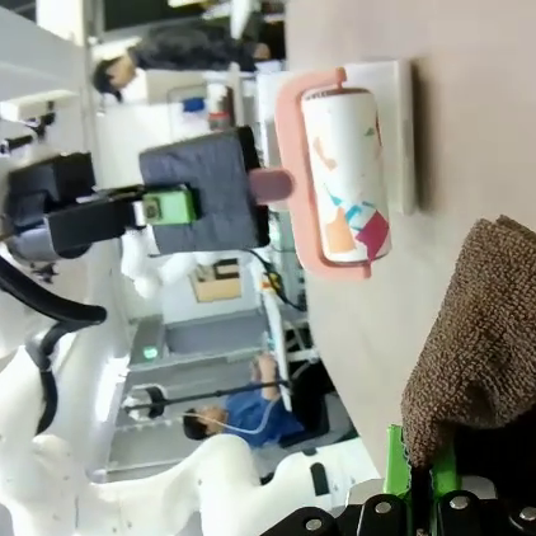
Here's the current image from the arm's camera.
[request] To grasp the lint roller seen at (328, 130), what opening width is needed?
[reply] The lint roller seen at (328, 130): about 5.4 cm.
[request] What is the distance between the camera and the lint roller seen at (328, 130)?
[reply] Somewhere near 24.5 cm.
